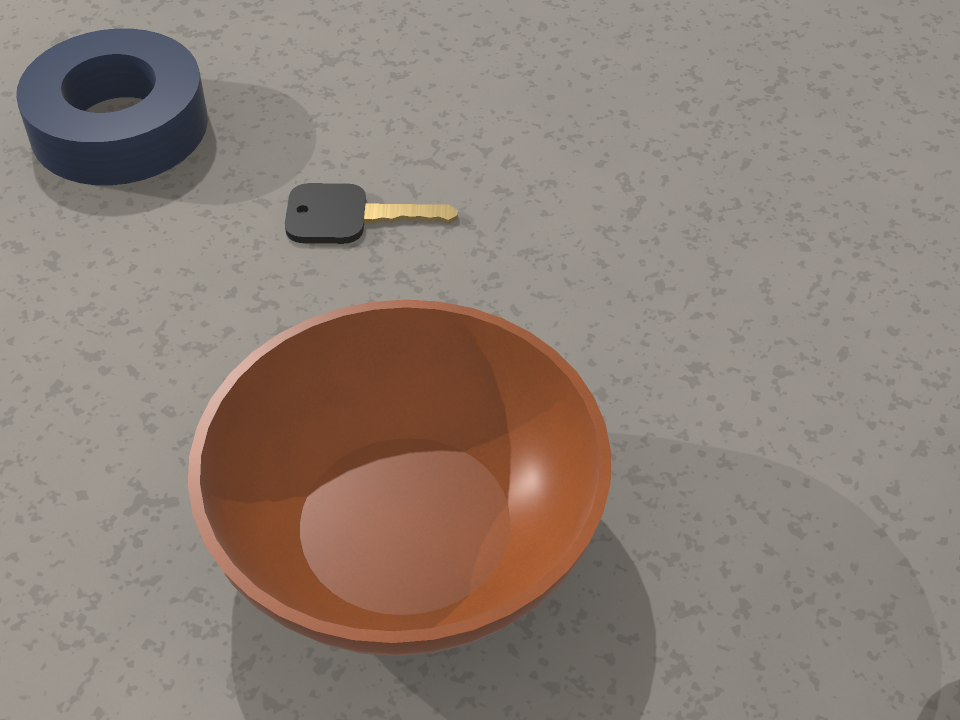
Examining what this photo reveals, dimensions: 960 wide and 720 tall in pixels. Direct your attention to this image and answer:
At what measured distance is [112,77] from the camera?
0.486m

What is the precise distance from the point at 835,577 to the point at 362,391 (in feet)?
0.456

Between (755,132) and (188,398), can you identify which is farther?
(755,132)

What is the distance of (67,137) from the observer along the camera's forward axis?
17.70 inches

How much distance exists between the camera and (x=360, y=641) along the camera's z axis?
313mm

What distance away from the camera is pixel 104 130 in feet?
1.483

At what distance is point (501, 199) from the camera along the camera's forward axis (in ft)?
1.505

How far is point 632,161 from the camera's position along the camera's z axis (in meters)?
0.471

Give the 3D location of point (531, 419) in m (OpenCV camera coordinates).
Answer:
(0.014, 0.016, 0.377)

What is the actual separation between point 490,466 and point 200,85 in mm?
182

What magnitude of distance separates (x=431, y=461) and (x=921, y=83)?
246mm

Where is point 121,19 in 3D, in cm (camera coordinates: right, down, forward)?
(-13.7, -13.0, 52.3)

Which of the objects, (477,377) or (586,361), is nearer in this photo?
(477,377)

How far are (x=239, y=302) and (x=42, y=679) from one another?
5.27 inches

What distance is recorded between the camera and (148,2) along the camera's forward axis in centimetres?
53.0

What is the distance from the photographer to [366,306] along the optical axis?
14.94 inches

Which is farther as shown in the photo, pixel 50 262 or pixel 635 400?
pixel 50 262

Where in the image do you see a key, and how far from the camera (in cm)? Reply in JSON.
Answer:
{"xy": [347, 213], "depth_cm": 45.0}
